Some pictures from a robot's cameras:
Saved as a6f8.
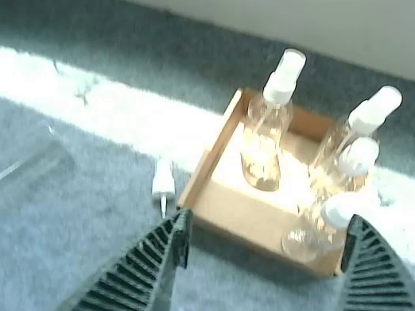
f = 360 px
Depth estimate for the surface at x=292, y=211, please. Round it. approx. 36cm
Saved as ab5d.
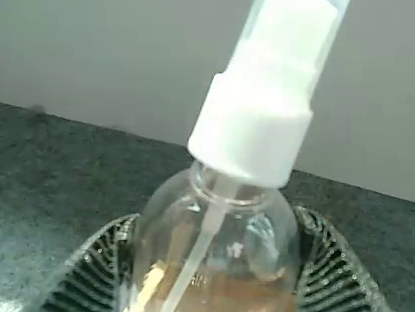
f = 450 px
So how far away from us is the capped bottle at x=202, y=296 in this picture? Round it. approx. 11cm
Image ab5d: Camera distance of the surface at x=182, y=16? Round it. approx. 26cm
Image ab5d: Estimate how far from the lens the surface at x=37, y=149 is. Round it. approx. 30cm
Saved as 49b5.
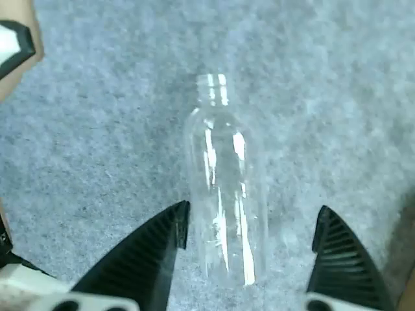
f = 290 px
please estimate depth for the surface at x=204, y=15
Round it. approx. 15cm
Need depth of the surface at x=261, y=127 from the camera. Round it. approx. 17cm
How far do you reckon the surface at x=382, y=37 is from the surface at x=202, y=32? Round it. approx. 10cm
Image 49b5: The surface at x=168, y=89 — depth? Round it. approx. 16cm
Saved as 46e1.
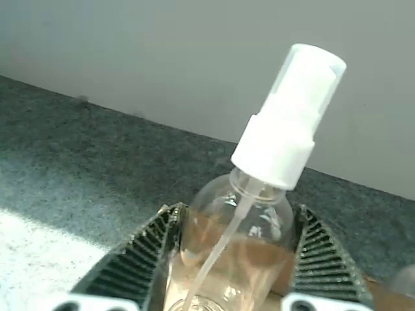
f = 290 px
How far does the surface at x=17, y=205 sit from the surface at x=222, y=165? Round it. approx. 16cm
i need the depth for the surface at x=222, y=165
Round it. approx. 26cm
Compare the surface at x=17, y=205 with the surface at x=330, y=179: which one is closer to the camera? the surface at x=17, y=205
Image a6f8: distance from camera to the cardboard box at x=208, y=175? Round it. approx. 37cm
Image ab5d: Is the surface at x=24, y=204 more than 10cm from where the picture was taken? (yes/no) yes
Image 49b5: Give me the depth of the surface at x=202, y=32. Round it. approx. 15cm
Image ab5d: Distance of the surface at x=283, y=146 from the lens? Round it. approx. 10cm
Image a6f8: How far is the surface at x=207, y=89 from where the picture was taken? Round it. approx. 43cm
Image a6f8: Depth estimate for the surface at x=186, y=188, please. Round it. approx. 32cm
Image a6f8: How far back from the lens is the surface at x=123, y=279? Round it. approx. 9cm
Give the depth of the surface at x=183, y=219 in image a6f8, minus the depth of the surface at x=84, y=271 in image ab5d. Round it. 2cm
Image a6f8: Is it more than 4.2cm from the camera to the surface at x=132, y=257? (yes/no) yes
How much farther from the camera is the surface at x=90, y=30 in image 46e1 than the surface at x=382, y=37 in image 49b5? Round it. 10cm
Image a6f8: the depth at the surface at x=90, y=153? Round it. approx. 39cm
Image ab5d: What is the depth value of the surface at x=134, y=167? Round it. approx. 29cm
